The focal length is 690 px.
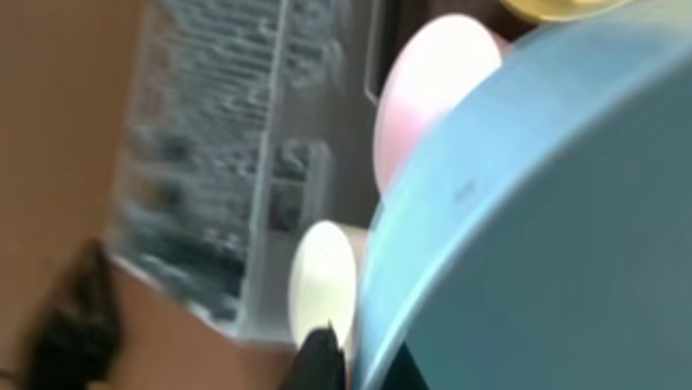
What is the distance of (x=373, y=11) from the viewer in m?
0.477

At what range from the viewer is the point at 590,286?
0.132 m

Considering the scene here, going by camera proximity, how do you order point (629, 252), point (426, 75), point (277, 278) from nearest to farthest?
point (629, 252)
point (426, 75)
point (277, 278)

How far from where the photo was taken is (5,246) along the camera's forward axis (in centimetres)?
99.6

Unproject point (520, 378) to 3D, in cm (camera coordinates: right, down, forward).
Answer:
(3.3, 3.5, 13.5)

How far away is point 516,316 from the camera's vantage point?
0.131 meters

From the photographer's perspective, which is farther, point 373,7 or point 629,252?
point 373,7

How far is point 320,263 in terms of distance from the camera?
387mm

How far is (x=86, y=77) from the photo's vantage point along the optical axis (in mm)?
1028

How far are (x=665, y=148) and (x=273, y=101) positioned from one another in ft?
1.134

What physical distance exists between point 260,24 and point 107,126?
44.5 cm

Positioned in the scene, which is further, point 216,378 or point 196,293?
point 216,378

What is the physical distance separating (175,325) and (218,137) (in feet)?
0.885

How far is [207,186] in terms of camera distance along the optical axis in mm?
772

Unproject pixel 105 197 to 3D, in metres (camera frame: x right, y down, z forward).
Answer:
(-0.368, 0.002, 1.059)

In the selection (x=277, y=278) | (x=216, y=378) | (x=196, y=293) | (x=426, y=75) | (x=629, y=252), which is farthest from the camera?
(x=216, y=378)

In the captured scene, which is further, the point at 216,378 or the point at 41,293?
the point at 41,293

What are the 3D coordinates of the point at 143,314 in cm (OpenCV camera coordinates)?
(-30.1, 17.5, 104.5)

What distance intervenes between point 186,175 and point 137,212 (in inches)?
3.27

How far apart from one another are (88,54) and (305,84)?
688 mm

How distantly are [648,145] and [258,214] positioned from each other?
342 mm

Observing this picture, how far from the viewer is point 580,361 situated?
0.137 m

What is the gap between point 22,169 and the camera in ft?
3.275
